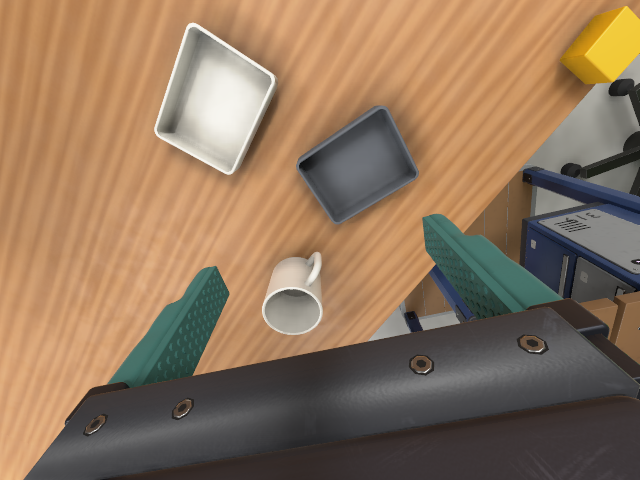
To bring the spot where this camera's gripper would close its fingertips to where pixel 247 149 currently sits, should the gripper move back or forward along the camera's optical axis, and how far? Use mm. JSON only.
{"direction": "forward", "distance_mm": 246}

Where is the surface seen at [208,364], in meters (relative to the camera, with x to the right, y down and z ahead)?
(-0.236, 0.264, 0.598)

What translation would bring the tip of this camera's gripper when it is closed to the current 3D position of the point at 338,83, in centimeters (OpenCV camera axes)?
(2.5, -21.7, 22.2)

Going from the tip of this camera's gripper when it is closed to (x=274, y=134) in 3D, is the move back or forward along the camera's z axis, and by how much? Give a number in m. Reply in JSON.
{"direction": "forward", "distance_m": 0.248}

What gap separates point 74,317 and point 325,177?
54.7cm

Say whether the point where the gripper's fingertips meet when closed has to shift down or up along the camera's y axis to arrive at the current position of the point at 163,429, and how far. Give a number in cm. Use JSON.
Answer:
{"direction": "down", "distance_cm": 2.8}

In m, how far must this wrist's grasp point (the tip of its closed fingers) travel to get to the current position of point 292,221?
0.312

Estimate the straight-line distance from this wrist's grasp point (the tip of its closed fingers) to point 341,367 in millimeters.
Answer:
95

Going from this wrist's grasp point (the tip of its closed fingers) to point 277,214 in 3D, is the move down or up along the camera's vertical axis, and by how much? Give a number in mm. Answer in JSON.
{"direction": "up", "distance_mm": 51}

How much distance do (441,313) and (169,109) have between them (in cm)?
129.0

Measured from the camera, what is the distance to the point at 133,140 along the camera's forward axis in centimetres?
40.2

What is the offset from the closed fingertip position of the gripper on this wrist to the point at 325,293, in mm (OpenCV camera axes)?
(10, 89, 369)

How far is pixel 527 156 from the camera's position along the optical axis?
41.8 centimetres

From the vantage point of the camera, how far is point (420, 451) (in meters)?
0.042

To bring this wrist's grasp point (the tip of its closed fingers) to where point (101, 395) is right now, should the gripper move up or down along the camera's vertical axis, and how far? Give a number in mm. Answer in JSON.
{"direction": "down", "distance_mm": 29}

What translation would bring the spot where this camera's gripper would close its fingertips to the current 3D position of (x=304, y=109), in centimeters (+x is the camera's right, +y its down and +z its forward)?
(-2.1, -18.9, 23.5)

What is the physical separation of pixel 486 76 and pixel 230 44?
1.096ft

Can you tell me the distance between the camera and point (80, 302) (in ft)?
1.718

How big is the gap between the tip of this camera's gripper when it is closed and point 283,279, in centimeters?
27.9

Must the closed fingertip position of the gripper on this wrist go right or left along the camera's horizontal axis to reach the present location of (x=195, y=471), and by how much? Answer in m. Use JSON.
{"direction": "left", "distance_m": 0.021}
